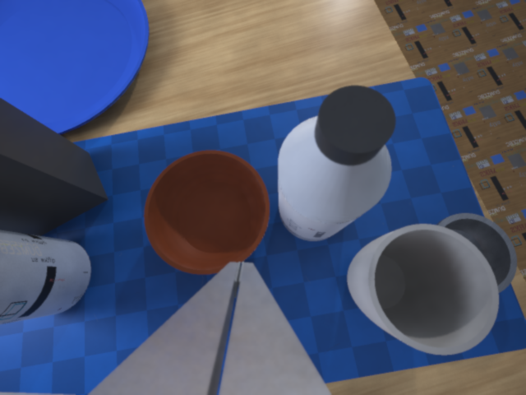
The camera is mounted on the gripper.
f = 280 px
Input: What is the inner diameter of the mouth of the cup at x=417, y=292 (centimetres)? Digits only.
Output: 6.2
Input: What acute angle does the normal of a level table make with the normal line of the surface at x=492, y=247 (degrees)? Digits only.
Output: 69
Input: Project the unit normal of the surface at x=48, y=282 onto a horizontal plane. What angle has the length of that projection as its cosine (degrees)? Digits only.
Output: 0
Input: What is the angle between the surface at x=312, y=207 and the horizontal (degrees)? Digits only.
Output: 61
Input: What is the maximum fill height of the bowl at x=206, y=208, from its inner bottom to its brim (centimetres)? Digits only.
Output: 3.2
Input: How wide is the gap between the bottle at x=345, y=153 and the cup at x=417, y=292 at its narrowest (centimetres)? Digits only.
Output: 1.8
